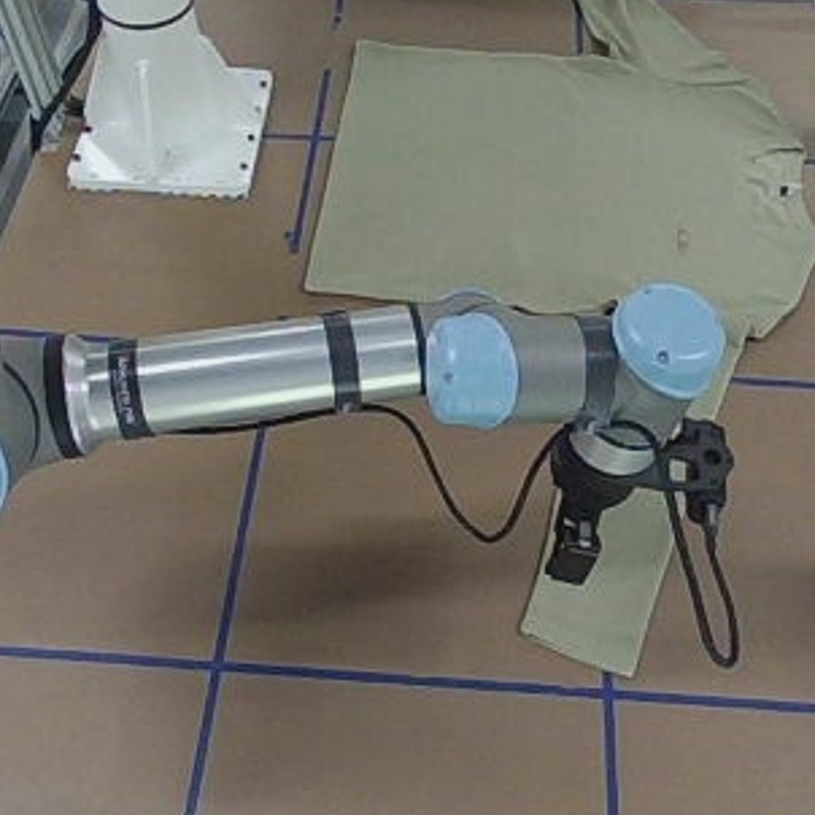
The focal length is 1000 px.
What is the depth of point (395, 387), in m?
0.777
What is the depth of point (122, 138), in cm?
145.2
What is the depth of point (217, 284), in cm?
131.3
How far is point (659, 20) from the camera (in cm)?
164.6
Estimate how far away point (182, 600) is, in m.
1.063
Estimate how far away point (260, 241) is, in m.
1.359
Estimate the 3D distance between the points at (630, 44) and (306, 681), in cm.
112.7
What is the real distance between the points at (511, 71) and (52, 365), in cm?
105.6
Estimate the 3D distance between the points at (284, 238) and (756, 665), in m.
0.793
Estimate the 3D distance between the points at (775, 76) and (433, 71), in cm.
54.0
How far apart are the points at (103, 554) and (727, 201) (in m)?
0.954
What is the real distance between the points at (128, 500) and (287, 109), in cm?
68.8
